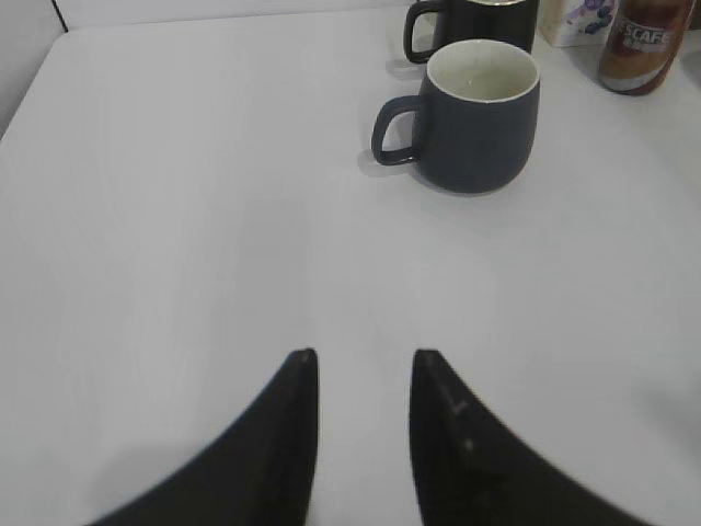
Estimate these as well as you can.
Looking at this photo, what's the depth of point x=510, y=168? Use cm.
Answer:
39.0
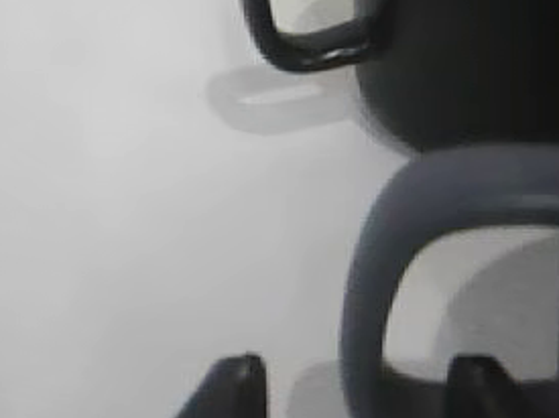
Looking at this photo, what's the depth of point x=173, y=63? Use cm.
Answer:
29.8
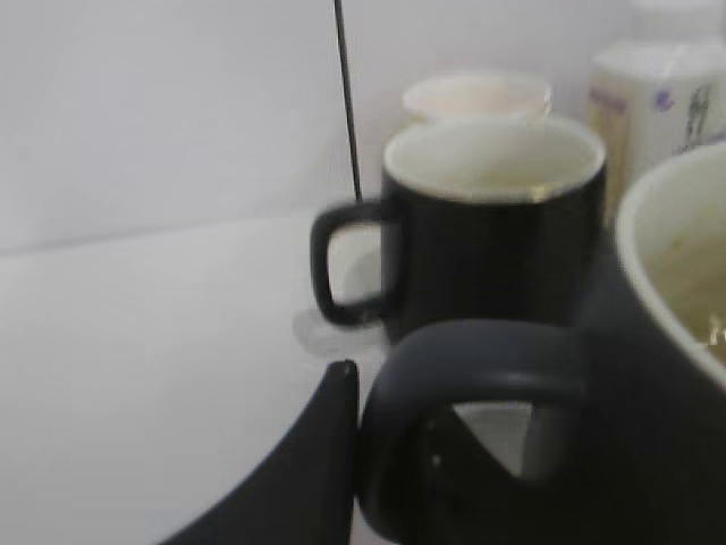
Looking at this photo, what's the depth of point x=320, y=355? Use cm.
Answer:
24.5
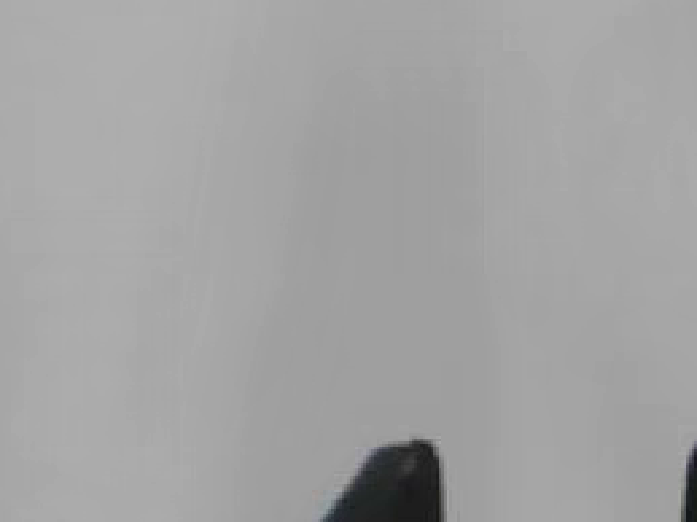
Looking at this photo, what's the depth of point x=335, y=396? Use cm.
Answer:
33.6
